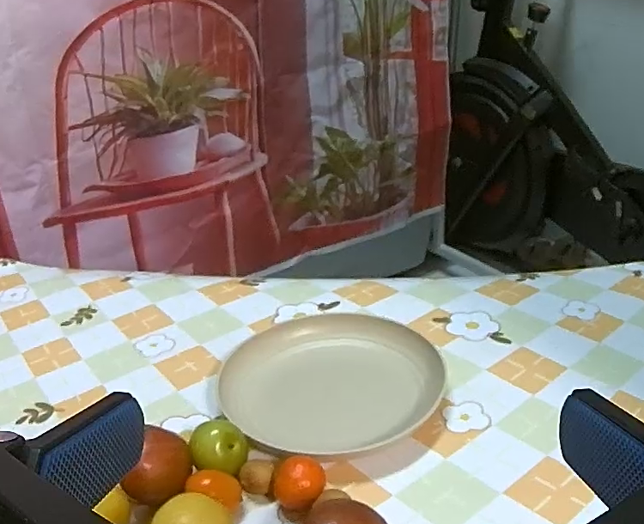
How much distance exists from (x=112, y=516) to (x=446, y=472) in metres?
0.246

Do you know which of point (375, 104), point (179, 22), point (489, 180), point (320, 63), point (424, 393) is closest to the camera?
point (424, 393)

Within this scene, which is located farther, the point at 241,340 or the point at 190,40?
the point at 190,40

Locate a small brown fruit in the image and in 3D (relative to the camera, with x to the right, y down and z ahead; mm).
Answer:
(258,474), at (-48, 155, 450)

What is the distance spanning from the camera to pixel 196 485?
1.413 ft

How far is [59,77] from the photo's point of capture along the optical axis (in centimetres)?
97.8

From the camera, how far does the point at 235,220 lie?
1291 millimetres

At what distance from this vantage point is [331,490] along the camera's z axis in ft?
1.430

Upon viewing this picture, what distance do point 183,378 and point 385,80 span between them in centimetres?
97.6

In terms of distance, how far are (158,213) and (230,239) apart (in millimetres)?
174

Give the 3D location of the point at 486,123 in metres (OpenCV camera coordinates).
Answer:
(0.402, -0.340, 1.515)

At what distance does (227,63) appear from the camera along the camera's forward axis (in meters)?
1.157

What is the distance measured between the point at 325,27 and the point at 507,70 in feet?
1.564

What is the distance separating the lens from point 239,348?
0.587 metres

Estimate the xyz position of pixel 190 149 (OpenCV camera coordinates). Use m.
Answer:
(-0.249, -0.211, 1.176)

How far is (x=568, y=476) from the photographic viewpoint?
44.2 centimetres

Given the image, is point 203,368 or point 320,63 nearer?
point 203,368

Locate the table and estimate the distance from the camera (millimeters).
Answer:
[597, 332], 606 millimeters

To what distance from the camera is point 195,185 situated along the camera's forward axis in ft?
3.967
